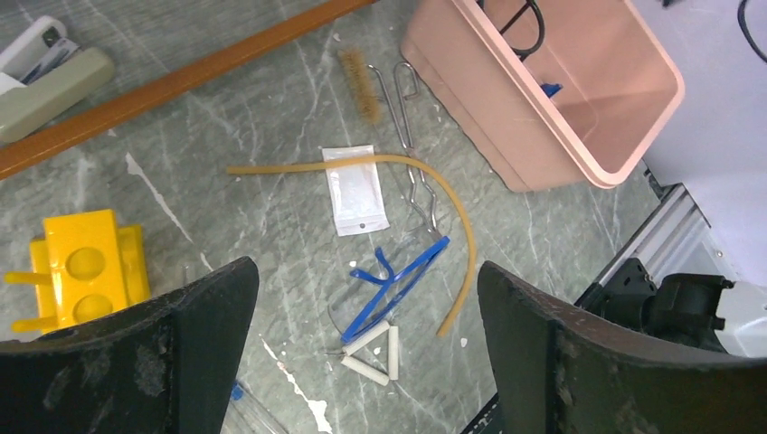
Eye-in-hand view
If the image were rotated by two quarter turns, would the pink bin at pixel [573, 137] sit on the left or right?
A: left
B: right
A
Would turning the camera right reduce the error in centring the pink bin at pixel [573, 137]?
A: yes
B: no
A
